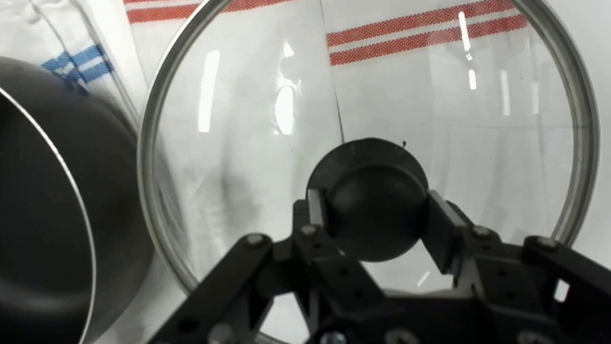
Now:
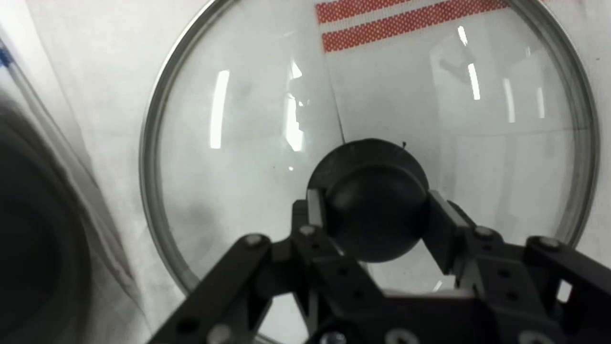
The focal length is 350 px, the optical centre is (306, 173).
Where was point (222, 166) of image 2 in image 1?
[255, 146]
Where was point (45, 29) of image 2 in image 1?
[138, 47]
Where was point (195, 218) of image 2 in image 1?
[233, 184]
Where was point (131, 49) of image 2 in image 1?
[196, 62]
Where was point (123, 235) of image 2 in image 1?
[180, 196]
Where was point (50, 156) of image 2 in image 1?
[133, 136]
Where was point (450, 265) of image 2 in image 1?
on the gripper
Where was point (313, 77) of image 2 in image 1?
[322, 84]
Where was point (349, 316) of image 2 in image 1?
on the gripper
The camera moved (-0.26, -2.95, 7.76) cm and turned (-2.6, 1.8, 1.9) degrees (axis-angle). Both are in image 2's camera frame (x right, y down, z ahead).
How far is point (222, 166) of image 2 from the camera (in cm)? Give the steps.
In image 1: (255, 146)
Lens distortion: small
With the camera's turn undone = (255, 146) rotated by (2.6, -1.8, -1.9) degrees = (242, 132)
Parallax in y = 132 - 166 = -34 px
Pixels from centre = 132 - 173 = -41 px
Depth = (focal length × move down - pixels from centre × move ahead) / parallax = (350 × (-2.95) - (-41) × 7.76) / (-34) = (-1032.5 - (-318.16)) / (-34) = -714.34 / (-34) = 21.0 cm
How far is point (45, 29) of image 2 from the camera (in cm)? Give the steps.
In image 1: (138, 47)
Lens distortion: small
With the camera's turn undone = (138, 47) rotated by (2.6, -1.8, -1.9) degrees = (117, 33)
Parallax in x = 117 - 45 = 72 px
Pixels from centre = 117 - 306 = -189 px
Depth = (focal length × move right - pixels from centre × move ahead) / parallax = (350 × (-0.26) - (-189) × 7.76) / 72 = (-91 - (-1466.64)) / 72 = 1375.64 / 72 = 19.1 cm
